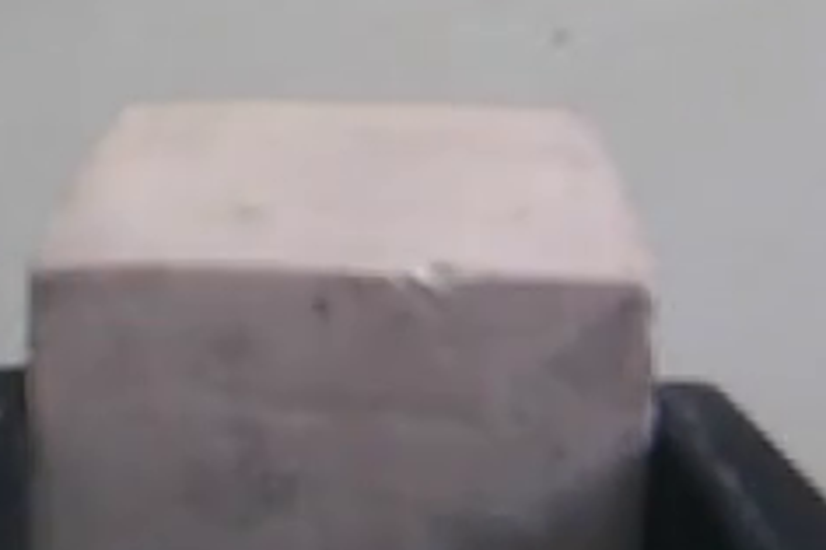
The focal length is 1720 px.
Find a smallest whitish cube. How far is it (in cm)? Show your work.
Position in the image: (344, 334)
Edge pixels: (36, 454), (641, 469)
Apparent size = sqrt((641 - 36)**2 + (469 - 454)**2) = 605 px
Physical size ~ 3.7 cm
Distance from the camera = focal length * physical size / apparent size = 1720 * 3.7 / 605 = 10.5 cm
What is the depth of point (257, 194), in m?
0.115
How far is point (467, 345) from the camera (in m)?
0.104
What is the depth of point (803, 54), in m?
0.351
